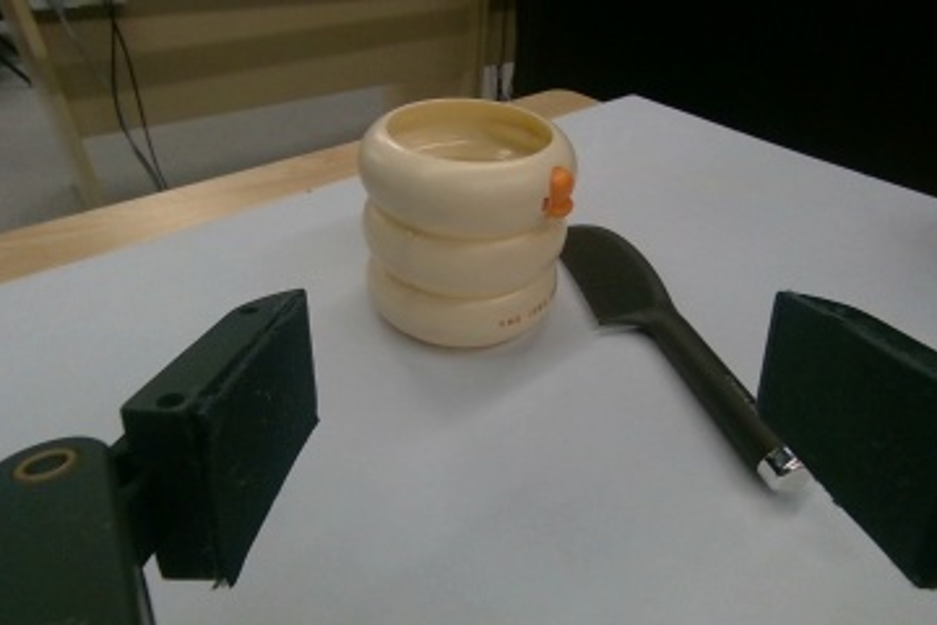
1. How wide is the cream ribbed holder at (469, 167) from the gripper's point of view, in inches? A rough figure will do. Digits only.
4
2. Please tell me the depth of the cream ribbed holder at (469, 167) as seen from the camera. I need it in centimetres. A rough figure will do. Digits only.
23
